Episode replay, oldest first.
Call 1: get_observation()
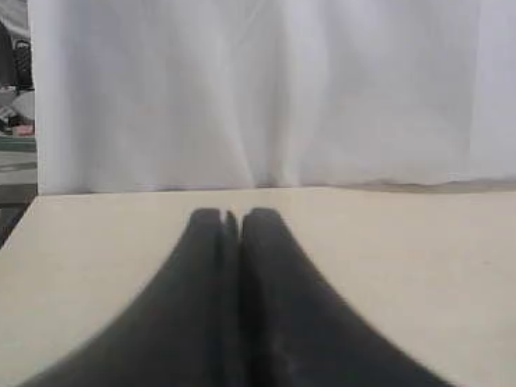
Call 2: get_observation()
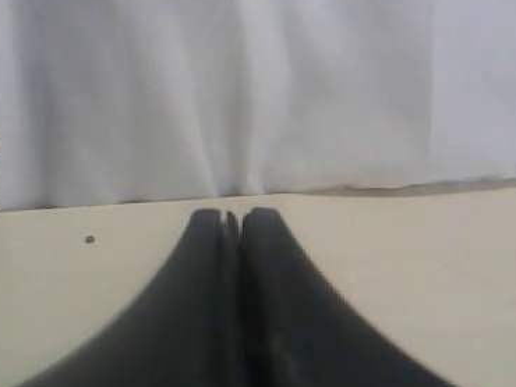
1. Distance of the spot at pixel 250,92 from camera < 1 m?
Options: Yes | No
Yes
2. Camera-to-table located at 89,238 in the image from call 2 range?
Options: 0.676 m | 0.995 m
0.676 m
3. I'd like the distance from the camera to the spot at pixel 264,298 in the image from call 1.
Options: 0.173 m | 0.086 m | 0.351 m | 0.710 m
0.086 m
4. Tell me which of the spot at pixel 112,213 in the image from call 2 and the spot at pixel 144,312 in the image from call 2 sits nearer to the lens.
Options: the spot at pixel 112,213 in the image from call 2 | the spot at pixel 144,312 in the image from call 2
the spot at pixel 144,312 in the image from call 2
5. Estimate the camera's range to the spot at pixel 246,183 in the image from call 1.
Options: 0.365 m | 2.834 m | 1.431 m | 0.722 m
0.722 m
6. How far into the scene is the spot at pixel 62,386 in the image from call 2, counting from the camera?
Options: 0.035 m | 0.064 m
0.064 m
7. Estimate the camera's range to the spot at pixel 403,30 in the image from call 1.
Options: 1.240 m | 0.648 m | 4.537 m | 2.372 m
0.648 m
